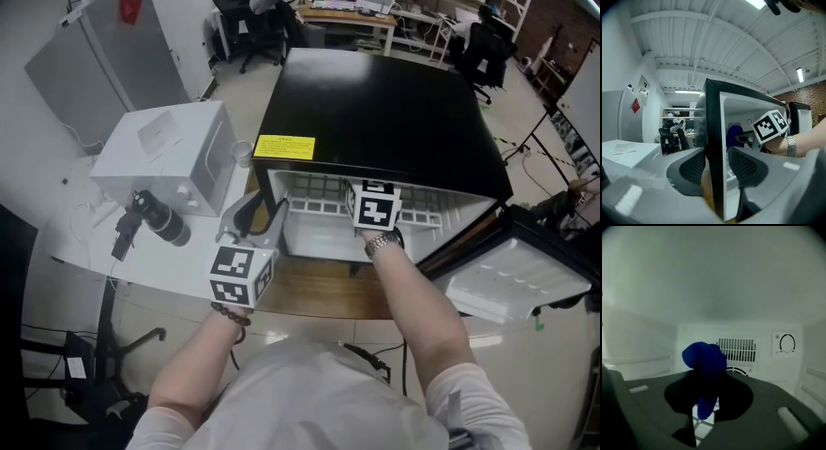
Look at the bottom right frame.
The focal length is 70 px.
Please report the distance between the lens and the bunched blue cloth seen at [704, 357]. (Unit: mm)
Its depth is about 86 millimeters.
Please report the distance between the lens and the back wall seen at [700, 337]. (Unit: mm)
Its depth is about 166 millimeters.
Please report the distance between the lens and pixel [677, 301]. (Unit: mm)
Its depth is about 79 millimeters.
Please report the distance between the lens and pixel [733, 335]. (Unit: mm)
Its depth is about 142 millimeters.
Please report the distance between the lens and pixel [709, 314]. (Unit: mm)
Its depth is about 123 millimeters.
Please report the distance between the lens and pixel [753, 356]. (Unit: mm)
Its depth is about 126 millimeters.
